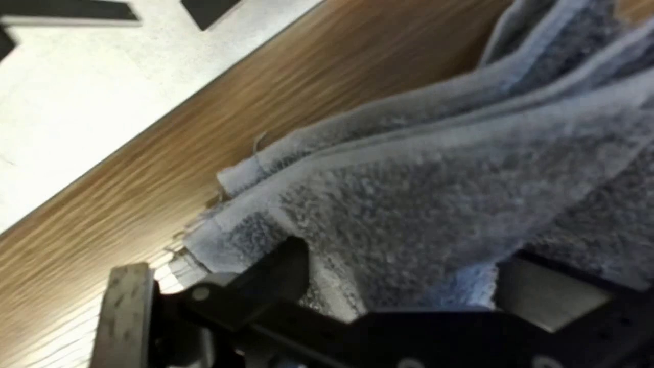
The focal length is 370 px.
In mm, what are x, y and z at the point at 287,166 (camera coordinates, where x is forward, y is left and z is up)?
(127, 14, 6)

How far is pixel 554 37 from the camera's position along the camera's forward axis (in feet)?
0.338

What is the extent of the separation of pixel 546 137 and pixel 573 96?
13mm

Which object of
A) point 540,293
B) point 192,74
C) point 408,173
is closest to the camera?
point 540,293

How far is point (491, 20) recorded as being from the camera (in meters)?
0.103

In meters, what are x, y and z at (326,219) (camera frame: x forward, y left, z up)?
(0.129, 0.000, -0.012)

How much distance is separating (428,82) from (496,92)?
2.0cm

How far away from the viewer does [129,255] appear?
15.2 cm

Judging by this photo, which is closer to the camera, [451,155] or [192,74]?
[451,155]

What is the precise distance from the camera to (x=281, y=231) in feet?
0.442

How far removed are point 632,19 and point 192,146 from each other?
0.444 feet

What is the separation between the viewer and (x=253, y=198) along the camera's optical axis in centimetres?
13.1

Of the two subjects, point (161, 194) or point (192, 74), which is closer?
point (161, 194)

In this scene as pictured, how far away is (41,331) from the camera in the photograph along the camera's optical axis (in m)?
0.178

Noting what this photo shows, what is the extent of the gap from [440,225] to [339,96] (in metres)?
0.053

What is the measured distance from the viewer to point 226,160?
130 millimetres

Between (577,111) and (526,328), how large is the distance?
0.063m

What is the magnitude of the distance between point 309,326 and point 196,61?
914mm

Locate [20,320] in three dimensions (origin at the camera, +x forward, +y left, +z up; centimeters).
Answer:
(17.6, 14.4, -6.4)

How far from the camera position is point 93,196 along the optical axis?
0.144 m

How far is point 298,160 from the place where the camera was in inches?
4.90

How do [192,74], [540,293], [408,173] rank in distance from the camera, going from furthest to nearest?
[192,74], [408,173], [540,293]
